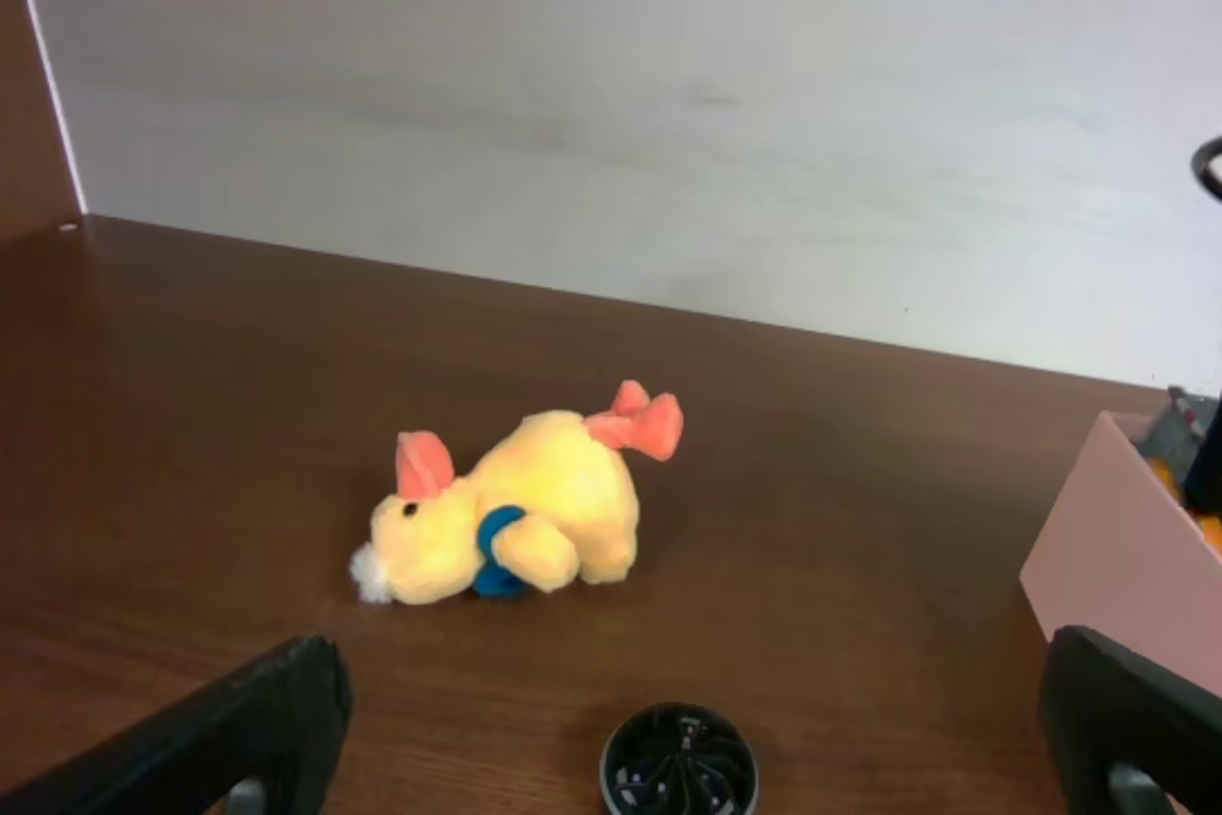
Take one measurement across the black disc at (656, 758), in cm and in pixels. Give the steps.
Physical size: about 5.0 cm
Edges: (603, 758), (752, 758)
Apparent size = 752 - 603 = 149 px
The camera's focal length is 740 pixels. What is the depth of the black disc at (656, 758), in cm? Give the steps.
Depth = focal length * physical size / apparent size = 740 * 5.0 / 149 = 24.8 cm
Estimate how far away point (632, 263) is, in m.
0.600
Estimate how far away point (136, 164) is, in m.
0.596
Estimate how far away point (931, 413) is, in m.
0.526
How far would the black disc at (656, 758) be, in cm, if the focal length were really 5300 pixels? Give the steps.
Depth = focal length * physical size / apparent size = 5300 * 5.0 / 149 = 177.9 cm
